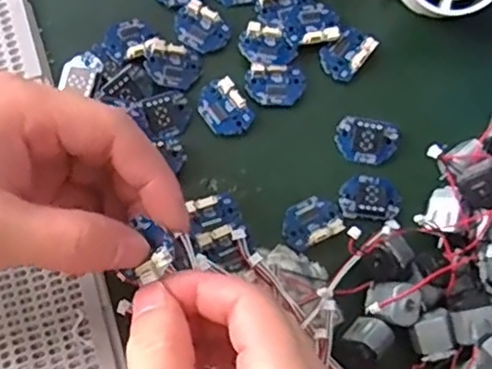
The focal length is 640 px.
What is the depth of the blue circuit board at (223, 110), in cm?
33.2
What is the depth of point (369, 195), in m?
0.318
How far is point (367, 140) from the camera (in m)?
0.325
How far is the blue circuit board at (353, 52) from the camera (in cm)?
33.6
